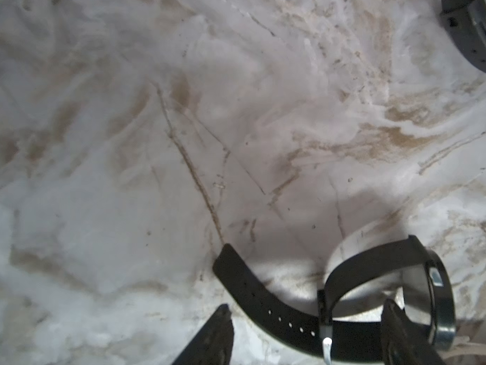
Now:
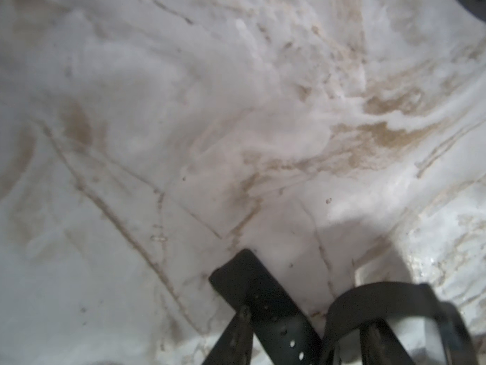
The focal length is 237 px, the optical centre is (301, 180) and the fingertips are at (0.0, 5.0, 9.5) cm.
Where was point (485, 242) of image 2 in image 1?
[468, 237]
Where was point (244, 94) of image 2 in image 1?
[301, 89]
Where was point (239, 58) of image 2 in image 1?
[302, 64]
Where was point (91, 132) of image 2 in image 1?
[189, 98]
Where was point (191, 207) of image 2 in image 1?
[247, 165]
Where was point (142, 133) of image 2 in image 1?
[224, 104]
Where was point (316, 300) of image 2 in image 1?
[328, 261]
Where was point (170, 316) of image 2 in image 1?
[213, 251]
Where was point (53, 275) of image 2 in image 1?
[133, 200]
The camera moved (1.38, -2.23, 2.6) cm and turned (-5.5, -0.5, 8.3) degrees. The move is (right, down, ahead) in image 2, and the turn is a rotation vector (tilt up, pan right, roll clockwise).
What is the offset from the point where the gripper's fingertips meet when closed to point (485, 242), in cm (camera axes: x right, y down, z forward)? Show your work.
Match in image 1: (468, 237)
Lens distortion: small
Corrected for the turn = (468, 237) rotated by (5.5, 0.5, -8.3) degrees = (474, 189)
Disparity in y = 189 - 242 = -53 px
Pixels from centre = 189 - 180 = 9 px
Depth = (focal length * move down - pixels from centre * move ahead) / disparity = (237 * (-2.23) - 9 * 2.6) / (-53) = (-528.51 - 23.4) / (-53) = -551.91 / (-53) = 10.4 cm
Right of the camera ≈ 8.1 cm
Down from the camera ≈ 2.5 cm
Offset = (right, down, depth) - fingertips = (8.1, 2.5, 10.4) - (0.0, 5.0, 9.5) = (8.1, -2.5, 0.9) cm
Would closing now pinch that exact spot? no
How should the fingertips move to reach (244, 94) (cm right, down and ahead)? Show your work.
Match in image 1: (301, 89)
Lens distortion: small
Corrected for the turn = (301, 89) rotated by (5.5, 0.5, -8.3) degrees = (288, 63)
Disparity in x = 288 - 244 = 44 px
Pixels from centre = 288 - 301 = -13 px
Depth = (focal length * move right - pixels from centre * move ahead) / disparity = (237 * 1.38 - (-13) * 2.6) / 44 = (327.06 - (-33.8)) / 44 = 360.86 / 44 = 8.2 cm
Right of the camera ≈ -2.0 cm
Down from the camera ≈ -2.8 cm
Offset = (right, down, depth) - fingertips = (-2.0, -2.8, 8.2) - (0.0, 5.0, 9.5) = (-2.0, -7.8, -1.3) cm
Would closing now pinch that exact spot? no
